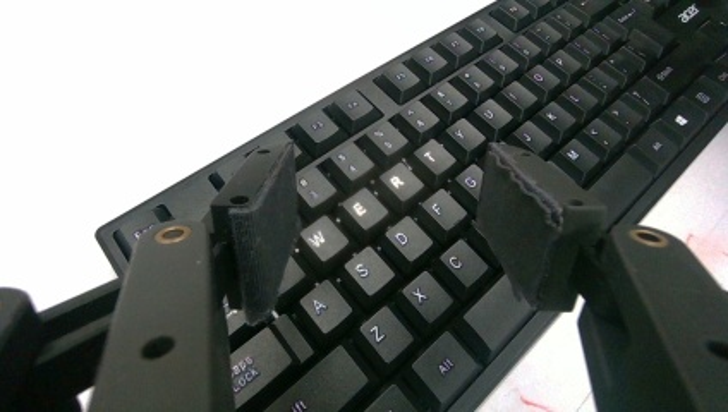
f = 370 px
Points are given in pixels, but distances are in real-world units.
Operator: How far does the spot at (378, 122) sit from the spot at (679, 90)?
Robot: 159 mm
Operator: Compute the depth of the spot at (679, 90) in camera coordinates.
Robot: 188 mm
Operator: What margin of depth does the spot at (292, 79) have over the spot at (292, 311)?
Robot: 71 mm
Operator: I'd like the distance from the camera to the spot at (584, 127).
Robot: 173 mm
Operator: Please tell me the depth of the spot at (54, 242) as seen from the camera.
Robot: 144 mm
